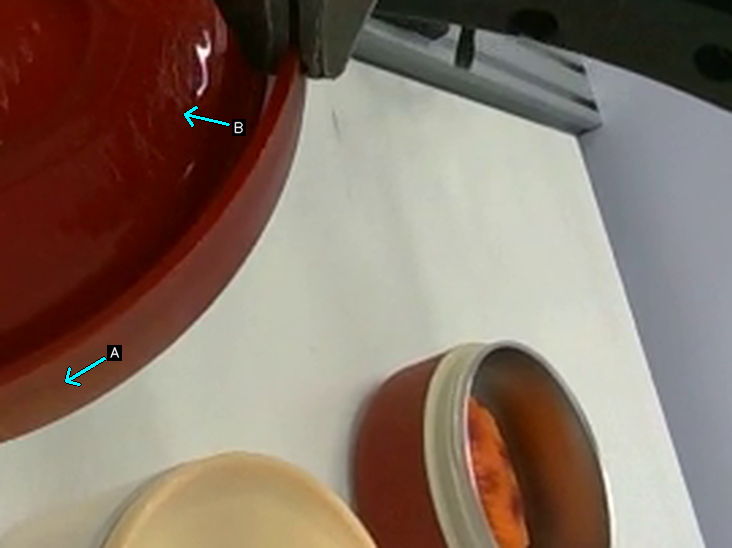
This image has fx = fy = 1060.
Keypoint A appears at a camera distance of 12.5 cm.
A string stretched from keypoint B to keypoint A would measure 4.2 cm.
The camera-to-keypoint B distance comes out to 14.5 cm.
